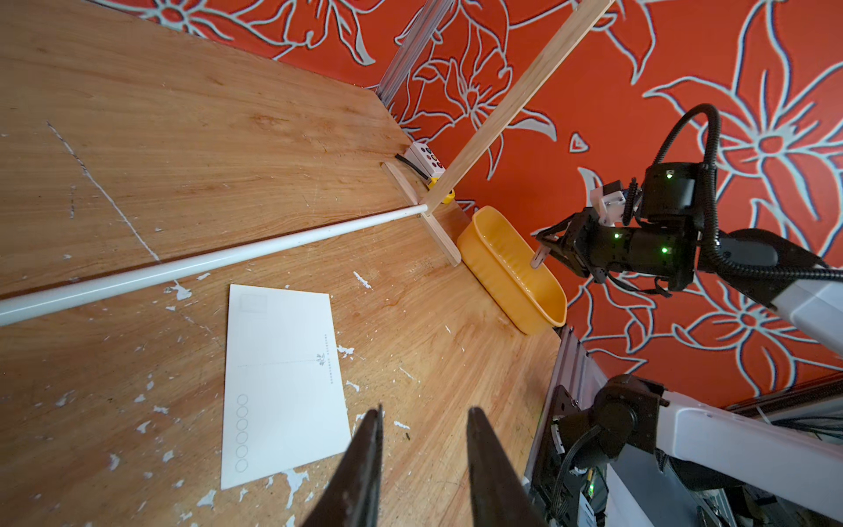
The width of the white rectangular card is 3.7 inches.
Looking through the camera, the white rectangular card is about 9.3 inches away.
